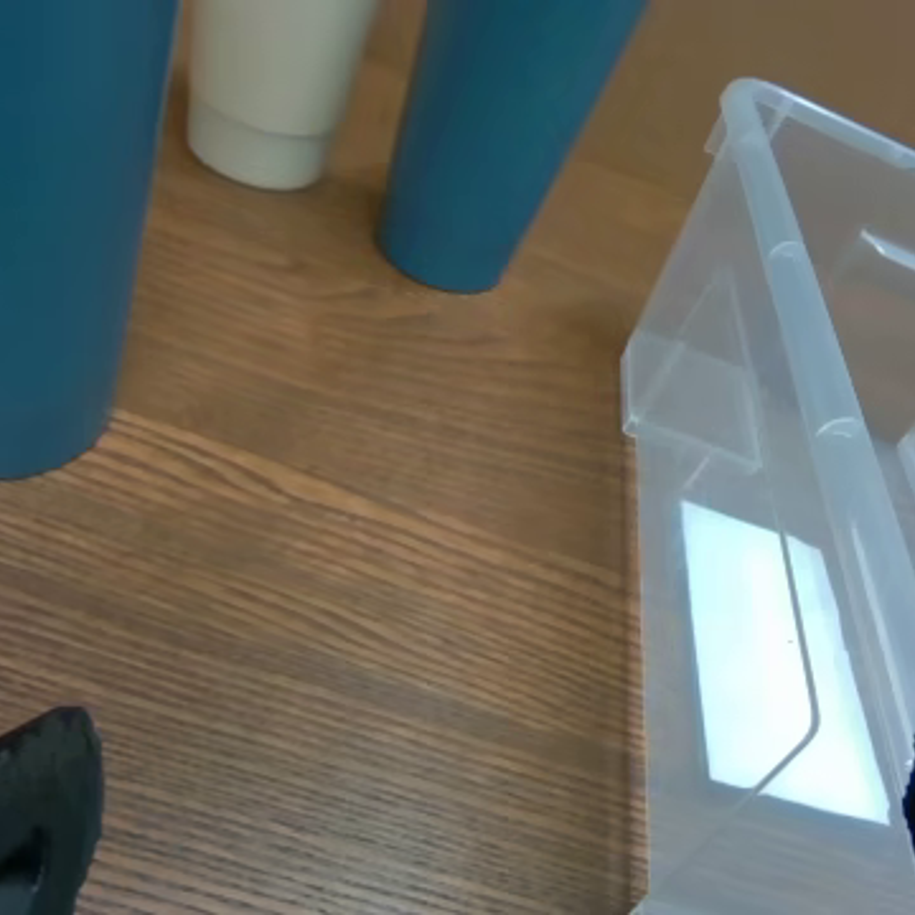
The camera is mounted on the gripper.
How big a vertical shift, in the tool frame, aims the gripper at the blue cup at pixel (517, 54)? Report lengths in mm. Should be 73 mm up.
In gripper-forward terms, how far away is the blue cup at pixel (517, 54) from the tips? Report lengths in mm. The blue cup at pixel (517, 54): 285 mm.
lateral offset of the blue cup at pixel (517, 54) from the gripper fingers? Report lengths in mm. That's 2 mm to the right.
